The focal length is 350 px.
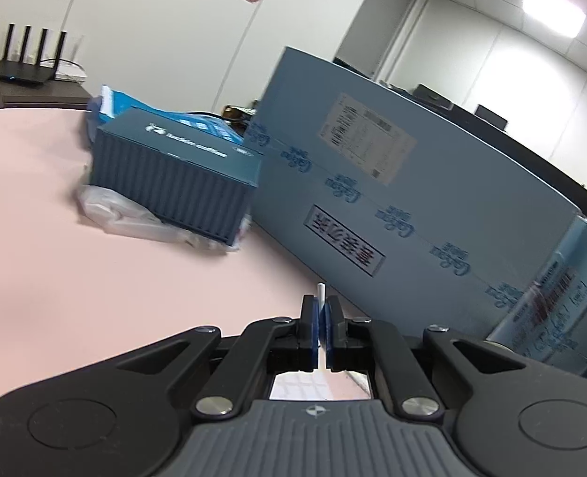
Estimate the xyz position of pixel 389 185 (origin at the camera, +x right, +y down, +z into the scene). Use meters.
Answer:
(0.124, -0.068, 0.440)

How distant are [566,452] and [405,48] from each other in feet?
14.882

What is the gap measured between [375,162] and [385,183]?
31mm

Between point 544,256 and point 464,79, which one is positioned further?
point 464,79

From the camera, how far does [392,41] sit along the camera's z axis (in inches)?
141.86

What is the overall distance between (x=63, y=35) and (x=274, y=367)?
4.996ft

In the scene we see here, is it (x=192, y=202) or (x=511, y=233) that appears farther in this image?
(x=192, y=202)

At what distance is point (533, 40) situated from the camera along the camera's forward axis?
2.859 metres

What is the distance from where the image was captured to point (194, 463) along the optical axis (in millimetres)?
47

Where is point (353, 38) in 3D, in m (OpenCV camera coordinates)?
(0.562, -1.932, 2.976)

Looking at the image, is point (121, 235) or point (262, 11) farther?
point (262, 11)

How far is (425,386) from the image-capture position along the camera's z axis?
0.219 ft

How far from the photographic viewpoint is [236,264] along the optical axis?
454 millimetres

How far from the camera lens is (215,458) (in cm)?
4.8

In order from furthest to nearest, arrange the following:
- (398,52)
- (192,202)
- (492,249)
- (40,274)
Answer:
(398,52) → (192,202) → (492,249) → (40,274)

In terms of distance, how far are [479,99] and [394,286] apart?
3.871 metres

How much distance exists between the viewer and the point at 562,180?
14.34 inches

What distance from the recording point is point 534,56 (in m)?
2.906

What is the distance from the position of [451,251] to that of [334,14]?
2889 millimetres

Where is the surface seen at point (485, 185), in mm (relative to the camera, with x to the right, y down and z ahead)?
(224, -61, 365)

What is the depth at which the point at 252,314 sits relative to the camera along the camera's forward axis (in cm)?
38.6

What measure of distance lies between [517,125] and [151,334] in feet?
13.427

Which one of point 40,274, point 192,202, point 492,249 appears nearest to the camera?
point 40,274
